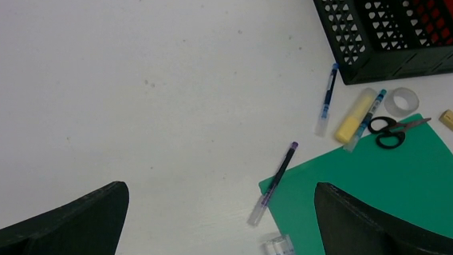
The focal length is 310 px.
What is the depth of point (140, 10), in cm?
51.9
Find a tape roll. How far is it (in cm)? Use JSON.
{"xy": [407, 109], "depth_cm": 52.2}
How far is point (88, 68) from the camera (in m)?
0.470
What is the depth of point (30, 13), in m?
0.487
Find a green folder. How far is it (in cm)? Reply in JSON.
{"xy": [415, 181], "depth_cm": 47.6}
